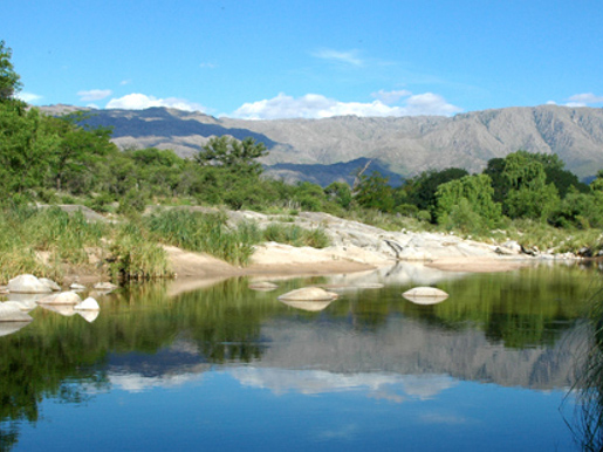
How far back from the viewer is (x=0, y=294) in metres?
19.5

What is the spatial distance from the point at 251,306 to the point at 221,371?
7.02 m

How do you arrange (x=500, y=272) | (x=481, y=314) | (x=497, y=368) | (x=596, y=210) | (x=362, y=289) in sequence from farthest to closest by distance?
(x=596, y=210) > (x=500, y=272) > (x=362, y=289) > (x=481, y=314) > (x=497, y=368)

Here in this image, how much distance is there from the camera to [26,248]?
73.0ft

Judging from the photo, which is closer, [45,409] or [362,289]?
[45,409]

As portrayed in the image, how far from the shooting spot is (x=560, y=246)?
45.3 metres

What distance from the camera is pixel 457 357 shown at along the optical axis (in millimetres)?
11696

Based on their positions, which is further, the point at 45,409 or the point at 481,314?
the point at 481,314

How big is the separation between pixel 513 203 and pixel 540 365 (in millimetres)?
67263

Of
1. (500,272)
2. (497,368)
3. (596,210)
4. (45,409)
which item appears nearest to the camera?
(45,409)

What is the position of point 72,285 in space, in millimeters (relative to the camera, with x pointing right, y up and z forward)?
(-6968, -1802, 21939)

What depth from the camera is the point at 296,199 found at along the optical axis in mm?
63958

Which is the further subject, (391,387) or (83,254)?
(83,254)

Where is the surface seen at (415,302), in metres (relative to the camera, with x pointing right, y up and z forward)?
(3.03, -2.04, 18.51)

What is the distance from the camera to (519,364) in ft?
36.4

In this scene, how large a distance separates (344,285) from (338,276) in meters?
3.57

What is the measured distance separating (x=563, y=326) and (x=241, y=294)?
30.5ft

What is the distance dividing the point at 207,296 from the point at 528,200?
194ft

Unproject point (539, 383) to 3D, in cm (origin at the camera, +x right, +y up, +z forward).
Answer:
(347, -230, 1001)

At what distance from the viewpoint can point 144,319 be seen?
608 inches

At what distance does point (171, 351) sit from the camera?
12.1 metres

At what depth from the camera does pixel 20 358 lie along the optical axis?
37.3ft

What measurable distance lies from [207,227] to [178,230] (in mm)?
1230
